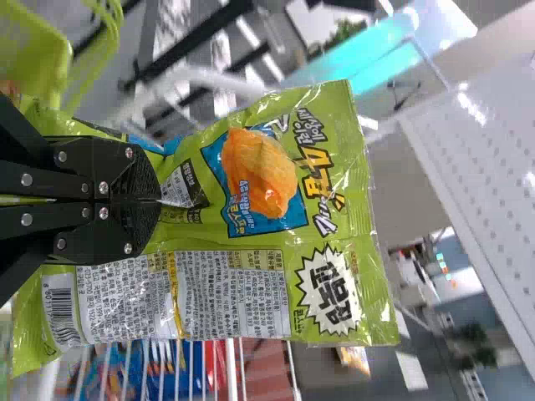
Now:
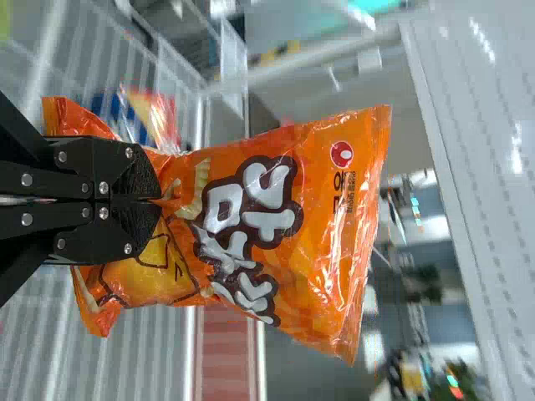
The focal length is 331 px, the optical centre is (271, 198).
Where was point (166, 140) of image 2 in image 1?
hidden
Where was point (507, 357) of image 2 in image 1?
out of view
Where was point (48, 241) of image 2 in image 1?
on the gripper
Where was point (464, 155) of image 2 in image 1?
[496, 243]
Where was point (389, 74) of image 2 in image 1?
[389, 144]
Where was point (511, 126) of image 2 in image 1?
out of view
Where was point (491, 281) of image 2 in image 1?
out of view
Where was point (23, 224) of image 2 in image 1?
on the gripper
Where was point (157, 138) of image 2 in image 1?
hidden
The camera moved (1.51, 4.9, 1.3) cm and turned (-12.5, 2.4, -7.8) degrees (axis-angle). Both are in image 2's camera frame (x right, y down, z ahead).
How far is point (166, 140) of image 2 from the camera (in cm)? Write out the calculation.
Match in image 1: hidden, so can't triangulate
Estimated depth ≈ 50.4 cm
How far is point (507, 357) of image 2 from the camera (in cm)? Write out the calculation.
Match in image 1: out of view, so can't triangulate
Estimated depth ≈ 28.9 cm
